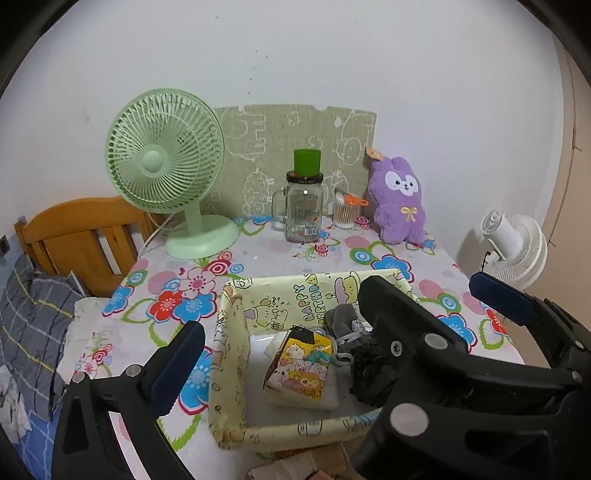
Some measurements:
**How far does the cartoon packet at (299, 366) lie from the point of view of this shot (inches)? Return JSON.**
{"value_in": 7.5}

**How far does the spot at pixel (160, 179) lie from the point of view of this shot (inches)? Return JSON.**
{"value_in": 11.2}

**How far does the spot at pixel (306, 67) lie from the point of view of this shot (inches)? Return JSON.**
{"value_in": 14.8}

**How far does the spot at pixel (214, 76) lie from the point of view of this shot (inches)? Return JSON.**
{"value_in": 14.3}

